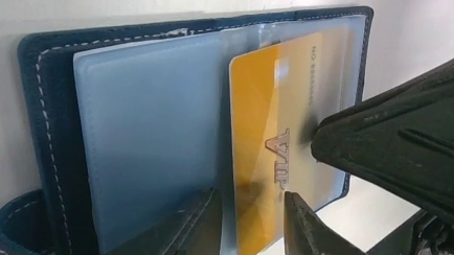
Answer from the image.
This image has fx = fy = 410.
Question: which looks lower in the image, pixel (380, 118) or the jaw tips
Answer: The jaw tips.

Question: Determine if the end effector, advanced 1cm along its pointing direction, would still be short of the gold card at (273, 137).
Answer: Yes.

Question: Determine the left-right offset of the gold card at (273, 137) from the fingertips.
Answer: 0.9cm to the right.

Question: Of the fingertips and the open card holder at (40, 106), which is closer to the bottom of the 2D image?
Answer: The fingertips.

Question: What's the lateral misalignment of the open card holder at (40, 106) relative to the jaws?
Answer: 4.8cm to the left.

